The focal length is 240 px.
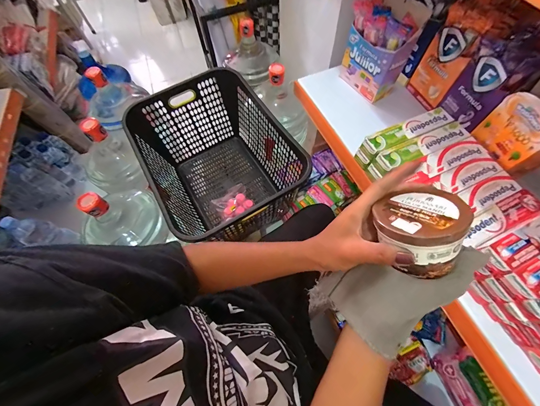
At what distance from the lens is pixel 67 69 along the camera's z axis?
1.29 m

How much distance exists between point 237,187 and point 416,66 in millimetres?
621

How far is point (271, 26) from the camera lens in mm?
1224

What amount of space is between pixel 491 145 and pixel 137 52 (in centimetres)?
262.2

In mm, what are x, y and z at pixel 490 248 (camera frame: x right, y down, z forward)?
(340, 69, 372)

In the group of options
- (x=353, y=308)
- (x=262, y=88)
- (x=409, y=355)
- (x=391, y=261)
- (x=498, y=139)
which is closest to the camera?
(x=391, y=261)

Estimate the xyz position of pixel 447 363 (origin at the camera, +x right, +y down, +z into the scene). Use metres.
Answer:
(0.521, 0.472, 0.710)

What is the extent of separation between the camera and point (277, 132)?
794 millimetres

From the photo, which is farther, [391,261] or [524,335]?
[524,335]

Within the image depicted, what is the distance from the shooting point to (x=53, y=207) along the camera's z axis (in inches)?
40.89

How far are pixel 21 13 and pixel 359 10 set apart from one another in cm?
188.4

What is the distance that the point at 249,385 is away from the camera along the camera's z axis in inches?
10.95

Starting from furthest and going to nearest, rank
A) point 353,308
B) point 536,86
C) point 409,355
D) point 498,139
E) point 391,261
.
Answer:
point 409,355
point 498,139
point 536,86
point 353,308
point 391,261

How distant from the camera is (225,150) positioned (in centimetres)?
106.7

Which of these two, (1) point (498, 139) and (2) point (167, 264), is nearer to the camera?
(2) point (167, 264)

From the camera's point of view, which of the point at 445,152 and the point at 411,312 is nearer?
the point at 411,312

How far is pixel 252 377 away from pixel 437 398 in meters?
0.73

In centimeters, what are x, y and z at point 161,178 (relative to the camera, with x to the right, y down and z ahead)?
(-36.6, -8.4, 81.6)

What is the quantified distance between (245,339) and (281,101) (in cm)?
86.3

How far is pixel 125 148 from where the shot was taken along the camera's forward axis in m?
0.94

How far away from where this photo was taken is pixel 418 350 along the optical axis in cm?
76.0

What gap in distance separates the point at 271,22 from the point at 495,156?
116.4 cm

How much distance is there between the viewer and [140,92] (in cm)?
105.3
